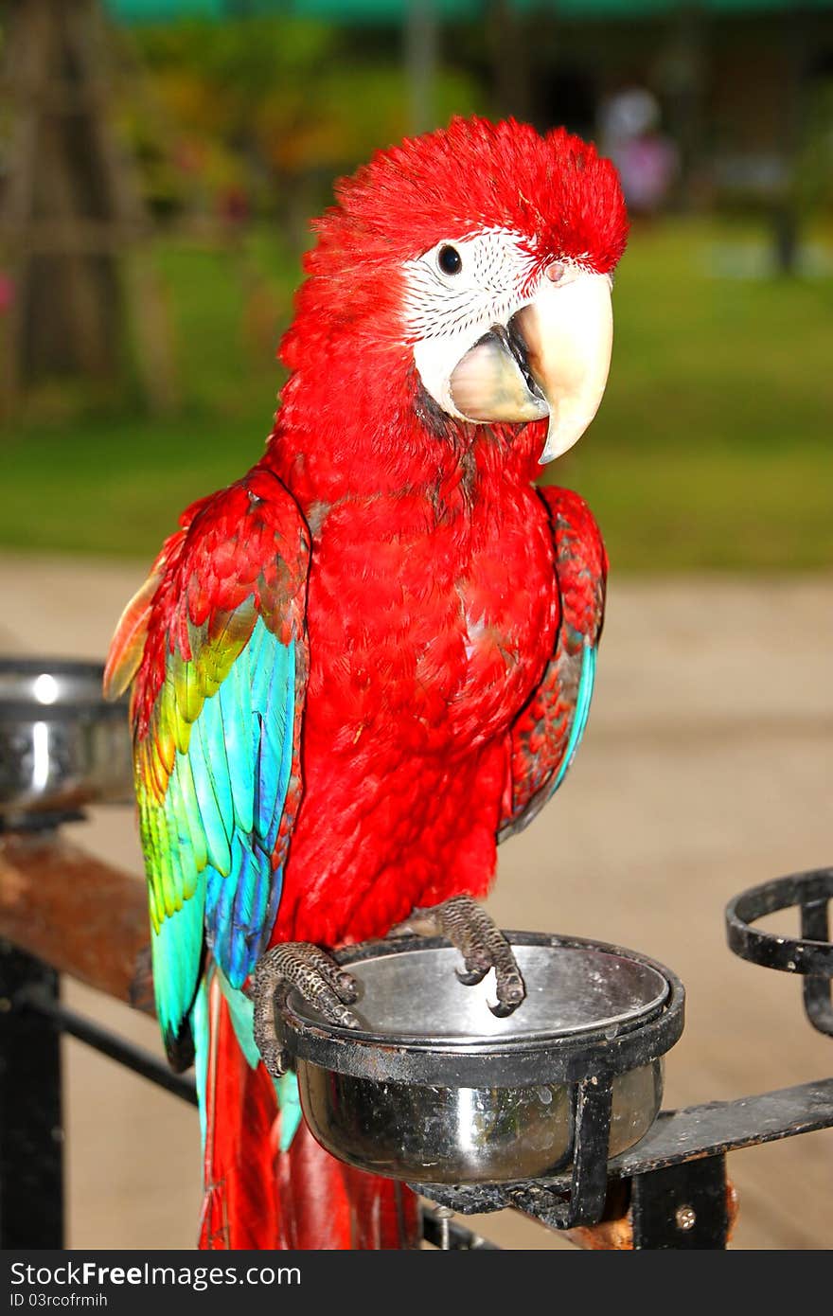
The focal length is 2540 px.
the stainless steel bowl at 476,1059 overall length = 13.5 centimeters.
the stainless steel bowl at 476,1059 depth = 87.8 centimeters.
